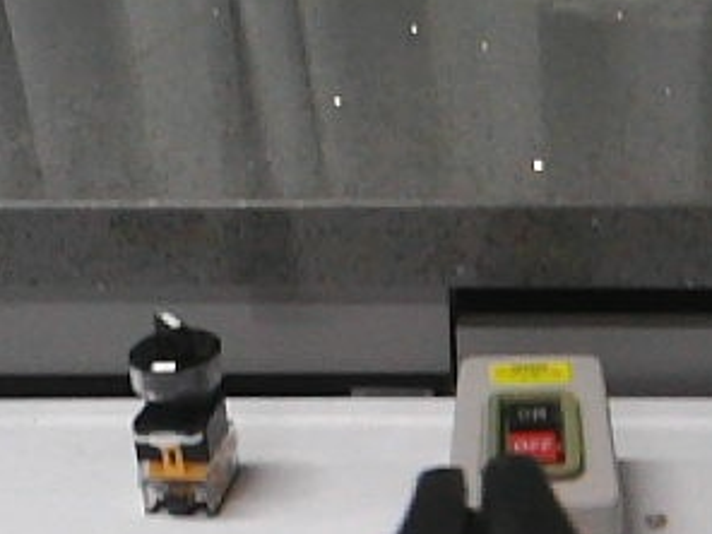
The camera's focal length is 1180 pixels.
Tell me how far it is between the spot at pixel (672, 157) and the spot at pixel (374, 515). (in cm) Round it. The estimated distance from the spot at pixel (374, 515) to the spot at pixel (672, 157) is 22 centimeters.
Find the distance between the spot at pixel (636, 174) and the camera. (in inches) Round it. The range from the camera to the spot at pixel (636, 174) is 21 inches.
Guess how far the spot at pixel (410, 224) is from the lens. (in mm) In this image, the depth of the spot at pixel (410, 224) is roughly 509 millimeters.
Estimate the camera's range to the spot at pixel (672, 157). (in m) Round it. Seen from the camera, the spot at pixel (672, 157) lies at a depth of 0.54 meters.
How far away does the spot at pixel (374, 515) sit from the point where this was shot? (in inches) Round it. The spot at pixel (374, 515) sits 18 inches from the camera.
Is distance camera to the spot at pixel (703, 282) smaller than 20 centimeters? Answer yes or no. No.
